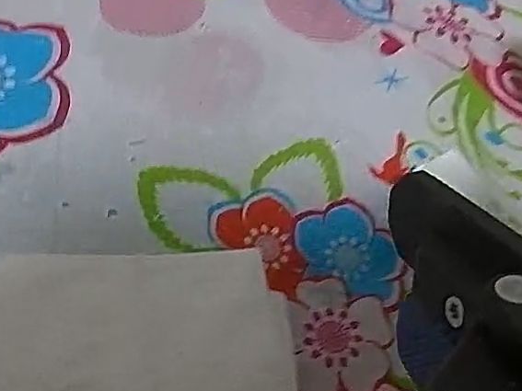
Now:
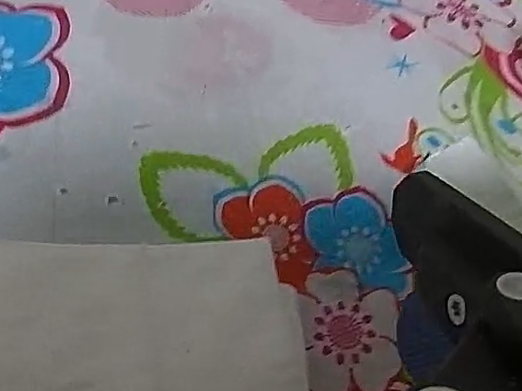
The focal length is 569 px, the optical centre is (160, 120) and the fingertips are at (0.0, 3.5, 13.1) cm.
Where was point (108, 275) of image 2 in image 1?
[108, 284]
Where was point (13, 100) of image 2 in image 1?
[16, 118]
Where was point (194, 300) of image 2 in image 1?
[189, 307]
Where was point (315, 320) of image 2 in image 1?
[304, 326]
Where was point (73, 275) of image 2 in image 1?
[75, 284]
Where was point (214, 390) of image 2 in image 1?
out of view
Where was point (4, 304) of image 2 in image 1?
[9, 313]
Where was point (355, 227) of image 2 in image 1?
[344, 237]
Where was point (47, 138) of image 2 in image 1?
[49, 154]
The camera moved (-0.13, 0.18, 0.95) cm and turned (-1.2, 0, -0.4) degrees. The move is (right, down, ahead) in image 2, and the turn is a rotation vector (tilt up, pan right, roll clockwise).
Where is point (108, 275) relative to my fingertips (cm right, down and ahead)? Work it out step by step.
Match in image 1: (108, 284)
Lens distortion: small
With the camera's turn undone = (108, 284) rotated by (1.2, 0, 0.4) degrees = (107, 271)
Shift in y = 271 − 275 = -4 px, too small to triangulate
Depth by eye ≈ 14.9 cm
Right of the camera = (x − centre x) × depth ÷ focal length = (108 − 160) × 14.9 ÷ 569 = -1.4 cm
Down from the camera = (y − centre y) × depth ÷ focal length = (275 − 120) × 14.9 ÷ 569 = 4.1 cm
From the fingertips = (right, down, depth) − fingertips = (-1.4, 4.1, 14.9) − (0.0, 3.5, 13.1) = (-1.4, 0.6, 1.8) cm
Between the fingers? no
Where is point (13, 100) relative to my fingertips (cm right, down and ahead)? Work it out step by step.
Match in image 1: (16, 118)
Lens distortion: small
With the camera's turn undone = (16, 118) rotated by (1.2, 0, 0.4) degrees = (16, 105)
Shift in y = 105 − 100 = 5 px, too small to triangulate
Depth by eye ≈ 22.0 cm
Right of the camera = (x − centre x) × depth ÷ focal length = (13 − 160) × 22.0 ÷ 569 = -5.7 cm
Down from the camera = (y − centre y) × depth ÷ focal length = (100 − 120) × 22.0 ÷ 569 = -0.8 cm
From the fingertips = (right, down, depth) − fingertips = (-5.7, -0.8, 22.0) − (0.0, 3.5, 13.1) = (-5.7, -4.3, 8.9) cm
Between the fingers? no
